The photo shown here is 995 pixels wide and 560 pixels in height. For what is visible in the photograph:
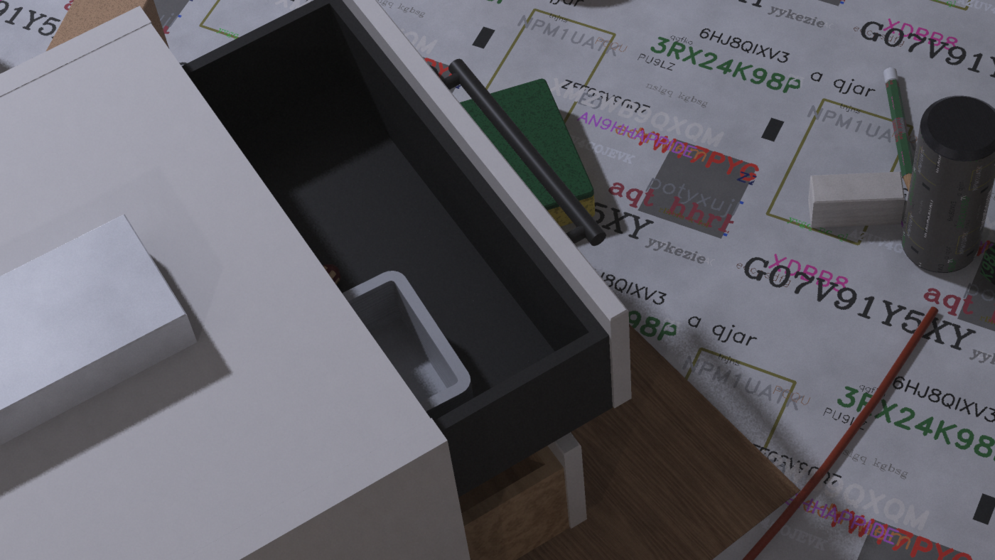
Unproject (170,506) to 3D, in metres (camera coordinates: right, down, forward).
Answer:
(-0.168, 0.116, 1.005)

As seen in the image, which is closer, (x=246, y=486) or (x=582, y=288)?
(x=246, y=486)

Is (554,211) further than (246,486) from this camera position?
Yes

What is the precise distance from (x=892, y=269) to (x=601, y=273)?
0.200 m

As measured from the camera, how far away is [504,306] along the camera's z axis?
1.193 metres

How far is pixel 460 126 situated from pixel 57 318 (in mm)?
265

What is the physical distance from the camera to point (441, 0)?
1.521 m

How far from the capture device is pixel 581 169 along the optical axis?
1379 millimetres

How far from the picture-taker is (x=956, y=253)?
1.321m

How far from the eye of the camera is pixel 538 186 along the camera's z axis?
4.506ft

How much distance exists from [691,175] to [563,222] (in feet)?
0.332

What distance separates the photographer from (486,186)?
3.775 ft

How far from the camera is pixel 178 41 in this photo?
1.517 metres

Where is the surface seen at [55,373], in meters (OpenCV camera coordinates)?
(-0.231, 0.049, 1.022)

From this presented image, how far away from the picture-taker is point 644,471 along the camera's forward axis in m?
1.274

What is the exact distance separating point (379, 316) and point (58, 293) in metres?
0.209

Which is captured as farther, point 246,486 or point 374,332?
point 374,332
